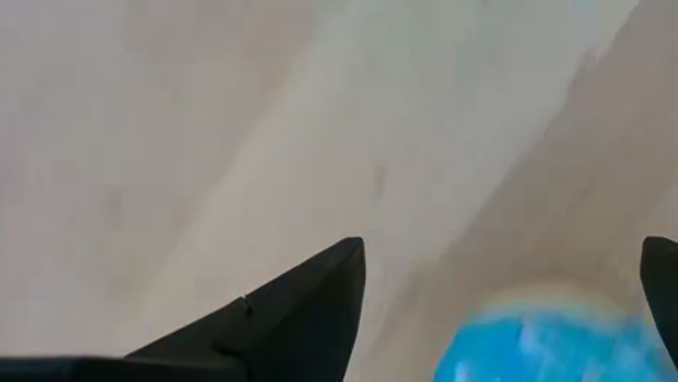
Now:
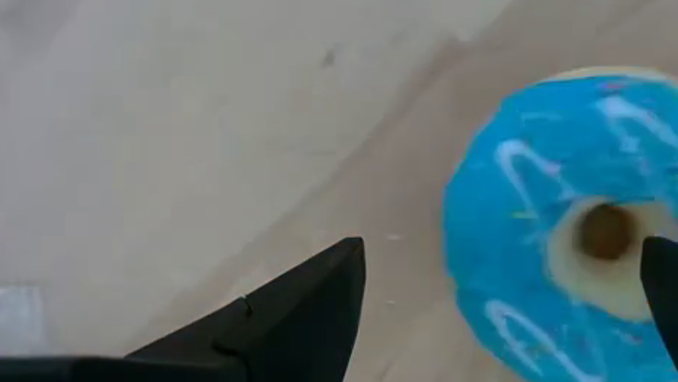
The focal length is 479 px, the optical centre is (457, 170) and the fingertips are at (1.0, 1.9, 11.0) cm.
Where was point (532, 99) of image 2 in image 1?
[475, 334]
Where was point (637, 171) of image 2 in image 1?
[557, 375]
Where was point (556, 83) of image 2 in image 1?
[490, 320]
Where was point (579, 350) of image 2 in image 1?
out of view
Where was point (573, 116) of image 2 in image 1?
[503, 346]
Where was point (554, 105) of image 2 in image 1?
[490, 338]
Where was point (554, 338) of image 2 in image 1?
out of view
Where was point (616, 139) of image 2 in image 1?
[539, 357]
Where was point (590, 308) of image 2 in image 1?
out of view
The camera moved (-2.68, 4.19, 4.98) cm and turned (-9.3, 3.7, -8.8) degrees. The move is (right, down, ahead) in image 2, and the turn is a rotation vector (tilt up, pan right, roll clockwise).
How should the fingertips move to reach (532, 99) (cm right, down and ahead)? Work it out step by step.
In image 1: (475, 334)
Lens distortion: small
Corrected for the turn = (475, 334) rotated by (9.3, -3.7, 8.8) degrees = (426, 250)
Parallax in y = 250 - 99 = 151 px
Pixels from centre = 250 - 170 = 80 px
Depth = (focal length * move down - pixels from centre * move ahead) / parallax = (479 * 4.19 - 80 * 4.98) / 151 = (2007.01 - 398.4) / 151 = 1608.61 / 151 = 10.7 cm
Right of the camera = (x - centre x) * depth / focal length = (532 - 457) * 10.7 / 479 = 1.7 cm
Down from the camera = (y - centre y) * depth / focal length = (99 - 170) * 10.7 / 479 = -1.6 cm
From the fingertips = (right, down, depth) - fingertips = (1.7, -1.6, 10.7) - (1.0, 1.9, 11.0) = (0.7, -3.5, -0.3) cm
Between the fingers? no
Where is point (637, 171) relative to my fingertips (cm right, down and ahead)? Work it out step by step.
In image 1: (557, 375)
Lens distortion: small
Corrected for the turn = (557, 375) rotated by (9.3, -3.7, 8.8) degrees = (496, 297)
Parallax in x = 496 - 637 = -141 px
Pixels from centre = 496 - 457 = 39 px
Depth = (focal length * move right - pixels from centre * move ahead) / parallax = (479 * (-2.68) - 39 * 4.98) / (-141) = (-1283.72 - 194.22) / (-141) = -1477.94 / (-141) = 10.5 cm
Right of the camera = (x - centre x) * depth / focal length = (637 - 457) * 10.5 / 479 = 3.9 cm
Down from the camera = (y - centre y) * depth / focal length = (171 - 170) * 10.5 / 479 = 0.0 cm
From the fingertips = (right, down, depth) - fingertips = (3.9, 0.0, 10.5) - (1.0, 1.9, 11.0) = (2.9, -1.9, -0.5) cm
Between the fingers? no
